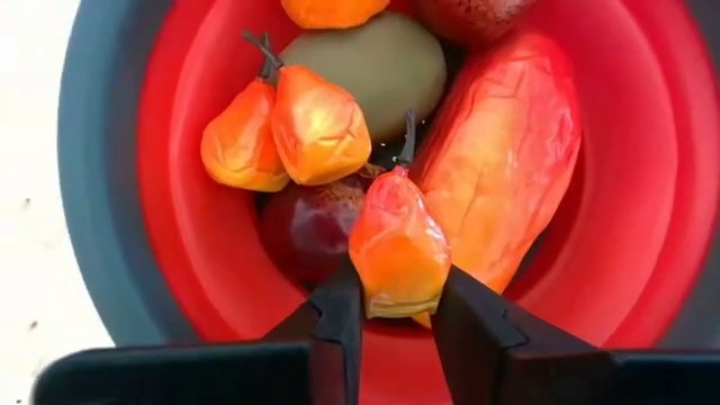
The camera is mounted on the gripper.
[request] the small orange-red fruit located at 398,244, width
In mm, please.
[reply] 24 millimetres.
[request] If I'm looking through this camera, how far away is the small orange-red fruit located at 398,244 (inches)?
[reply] 3.5 inches.
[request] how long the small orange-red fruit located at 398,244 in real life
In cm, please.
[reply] 3.6 centimetres.
